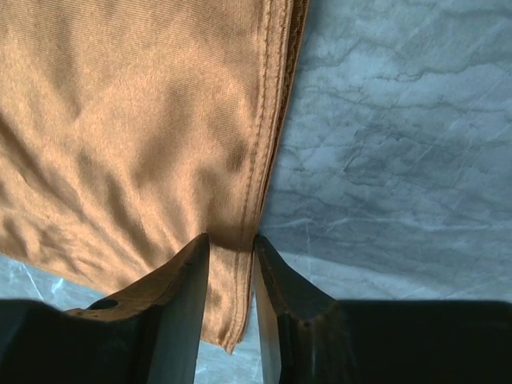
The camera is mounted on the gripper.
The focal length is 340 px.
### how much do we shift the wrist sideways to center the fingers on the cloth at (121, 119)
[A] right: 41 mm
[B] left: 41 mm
[B]

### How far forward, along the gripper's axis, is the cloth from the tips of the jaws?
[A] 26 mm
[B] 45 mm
[A]

